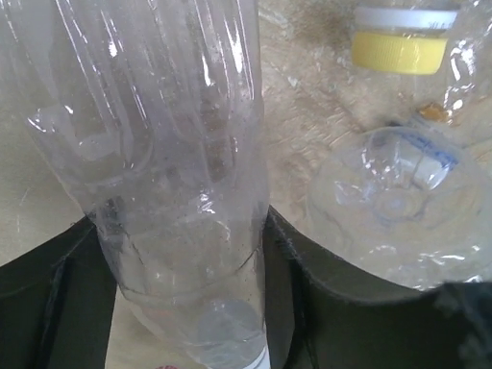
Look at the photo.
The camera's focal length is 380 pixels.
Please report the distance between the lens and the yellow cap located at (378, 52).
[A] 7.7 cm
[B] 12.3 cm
[B]
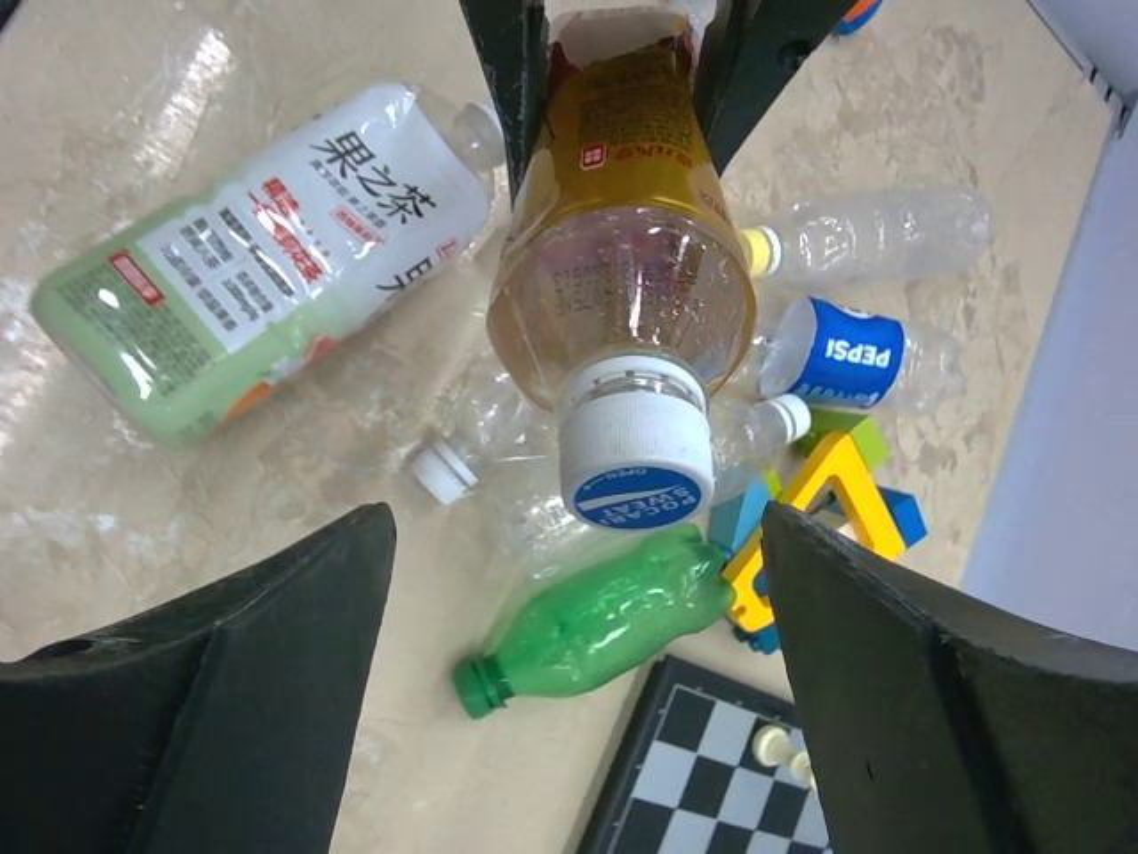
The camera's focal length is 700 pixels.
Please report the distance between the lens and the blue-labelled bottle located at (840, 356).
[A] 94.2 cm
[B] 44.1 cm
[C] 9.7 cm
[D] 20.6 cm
[B]
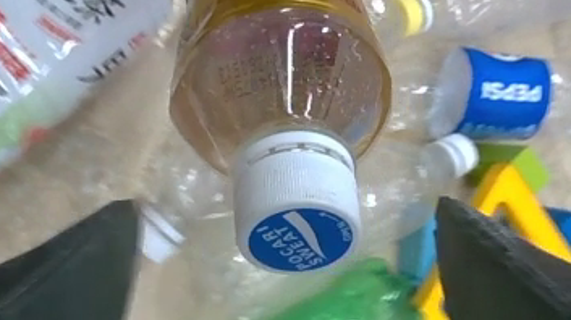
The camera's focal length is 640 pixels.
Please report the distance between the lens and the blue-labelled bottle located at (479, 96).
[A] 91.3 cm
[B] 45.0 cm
[B]
